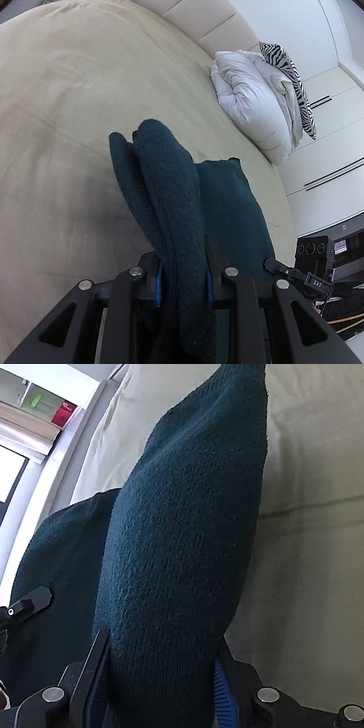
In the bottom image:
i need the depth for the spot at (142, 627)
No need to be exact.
That's 10 cm.
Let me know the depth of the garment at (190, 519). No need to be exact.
The camera is 11 cm from the garment at (190, 519).
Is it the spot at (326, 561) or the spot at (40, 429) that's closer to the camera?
That's the spot at (326, 561).
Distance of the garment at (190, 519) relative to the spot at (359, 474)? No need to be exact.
Straight line: 13 cm.
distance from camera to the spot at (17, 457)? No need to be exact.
The camera is 220 cm from the spot at (17, 457).
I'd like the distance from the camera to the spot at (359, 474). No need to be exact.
16 cm.
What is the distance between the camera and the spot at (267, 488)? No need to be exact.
Close to 22 cm.
